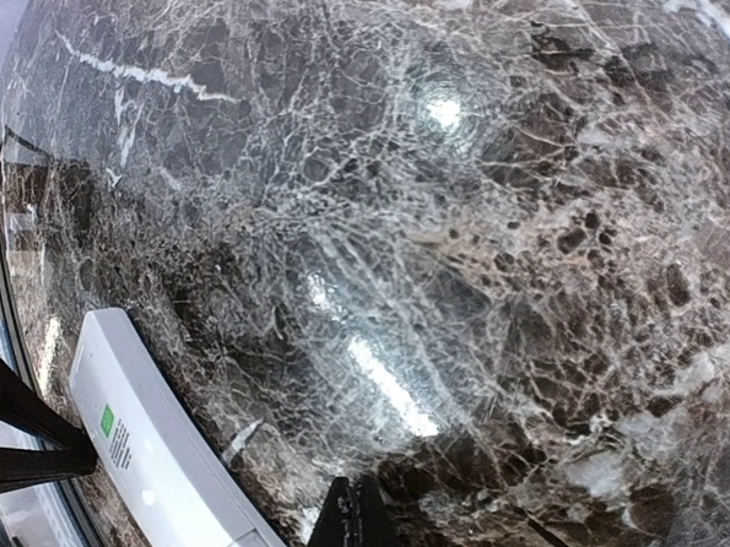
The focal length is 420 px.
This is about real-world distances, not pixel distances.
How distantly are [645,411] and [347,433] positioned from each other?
6.8 cm

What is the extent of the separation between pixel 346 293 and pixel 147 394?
0.080 m

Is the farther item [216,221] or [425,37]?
[216,221]

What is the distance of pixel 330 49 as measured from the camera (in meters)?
0.101

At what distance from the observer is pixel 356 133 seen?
97 mm

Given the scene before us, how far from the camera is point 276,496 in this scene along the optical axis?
110 mm

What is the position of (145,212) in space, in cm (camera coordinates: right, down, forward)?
(-8.3, -2.3, 14.3)

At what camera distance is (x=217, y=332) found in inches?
4.76

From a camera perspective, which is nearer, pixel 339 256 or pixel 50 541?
pixel 339 256

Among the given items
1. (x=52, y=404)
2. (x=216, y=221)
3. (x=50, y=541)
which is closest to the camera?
(x=216, y=221)

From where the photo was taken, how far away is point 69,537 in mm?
208

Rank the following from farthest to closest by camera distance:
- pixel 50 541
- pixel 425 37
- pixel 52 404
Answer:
1. pixel 50 541
2. pixel 52 404
3. pixel 425 37

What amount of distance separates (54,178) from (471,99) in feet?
0.796

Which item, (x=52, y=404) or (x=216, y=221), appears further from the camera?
(x=52, y=404)

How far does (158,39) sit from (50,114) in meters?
0.145

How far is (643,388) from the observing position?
0.066 meters

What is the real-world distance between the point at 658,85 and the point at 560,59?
0.069 feet

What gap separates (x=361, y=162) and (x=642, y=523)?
0.102 metres

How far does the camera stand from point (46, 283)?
20.6 cm

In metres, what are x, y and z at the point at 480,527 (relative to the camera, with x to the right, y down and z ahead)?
(0.027, 0.057, 0.081)

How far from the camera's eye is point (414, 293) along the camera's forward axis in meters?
0.090

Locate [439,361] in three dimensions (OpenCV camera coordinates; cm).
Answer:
(1.6, 1.9, 8.7)

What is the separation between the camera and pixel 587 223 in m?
0.072
